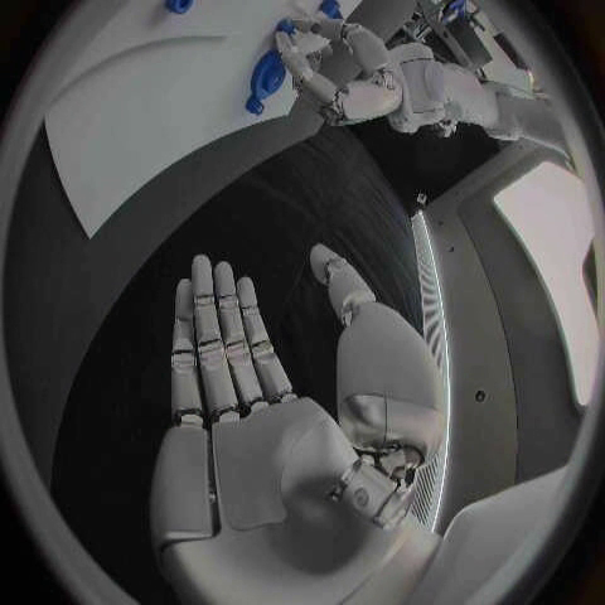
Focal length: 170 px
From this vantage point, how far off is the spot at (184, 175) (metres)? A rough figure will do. It's about 0.17 metres away.
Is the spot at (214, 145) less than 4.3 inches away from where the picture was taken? no
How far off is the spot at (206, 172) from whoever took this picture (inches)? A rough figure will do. About 8 inches from the camera.
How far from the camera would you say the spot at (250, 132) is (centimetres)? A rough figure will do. It's 24 centimetres away.
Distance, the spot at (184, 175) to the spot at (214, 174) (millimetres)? Straight line: 81 millimetres.
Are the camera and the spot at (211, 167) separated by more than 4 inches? yes
